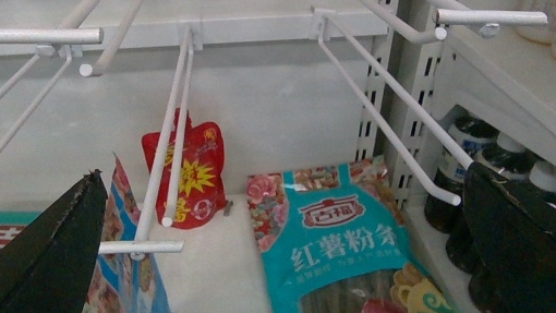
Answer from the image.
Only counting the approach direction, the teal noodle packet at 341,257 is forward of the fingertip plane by 24.7 centimeters.
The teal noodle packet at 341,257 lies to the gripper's right.
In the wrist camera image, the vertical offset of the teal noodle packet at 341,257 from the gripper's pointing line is 33.2 centimeters down.
